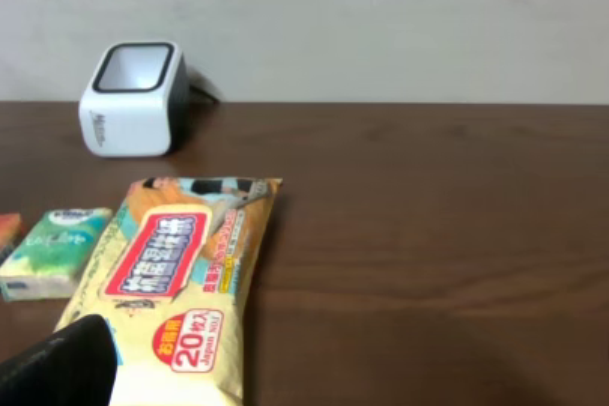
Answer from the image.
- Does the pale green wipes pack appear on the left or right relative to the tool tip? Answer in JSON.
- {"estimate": "left"}
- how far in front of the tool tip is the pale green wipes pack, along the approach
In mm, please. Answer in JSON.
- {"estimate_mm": 184}
